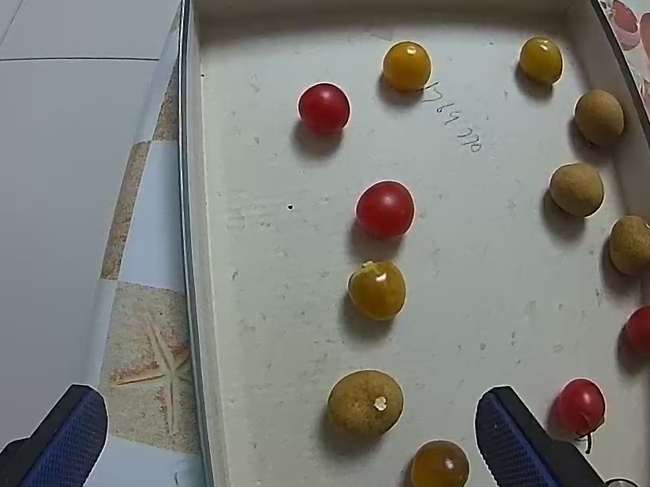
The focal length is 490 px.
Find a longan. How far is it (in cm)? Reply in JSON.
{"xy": [364, 401], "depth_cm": 16.2}
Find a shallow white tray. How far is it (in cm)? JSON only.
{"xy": [482, 268], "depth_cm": 19.4}
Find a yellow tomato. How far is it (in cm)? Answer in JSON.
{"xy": [438, 467], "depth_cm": 16.2}
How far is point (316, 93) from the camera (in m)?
0.19
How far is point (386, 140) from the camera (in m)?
0.21
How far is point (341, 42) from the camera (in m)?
0.22
